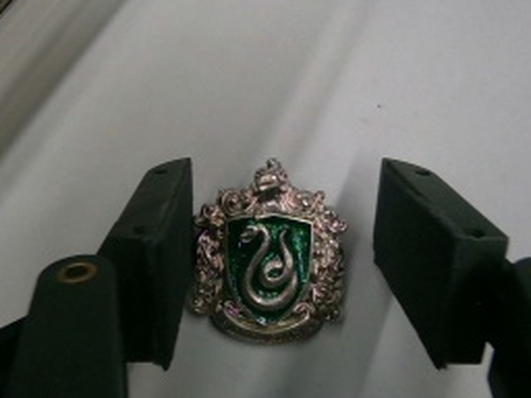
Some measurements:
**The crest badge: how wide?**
approximately 3.3 cm

